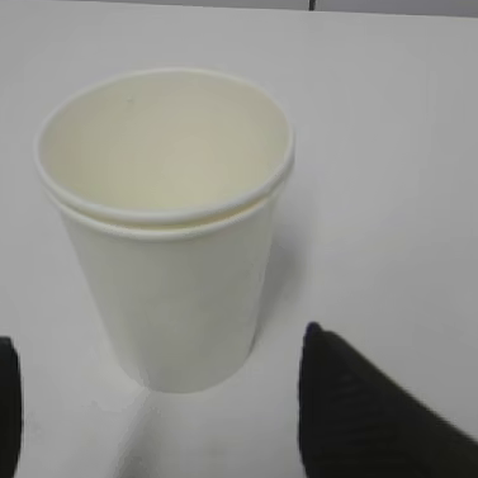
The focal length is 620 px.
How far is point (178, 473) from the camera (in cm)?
19.6
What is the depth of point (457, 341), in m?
0.224
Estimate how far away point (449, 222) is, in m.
0.269
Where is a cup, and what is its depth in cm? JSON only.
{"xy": [166, 162], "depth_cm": 23.0}
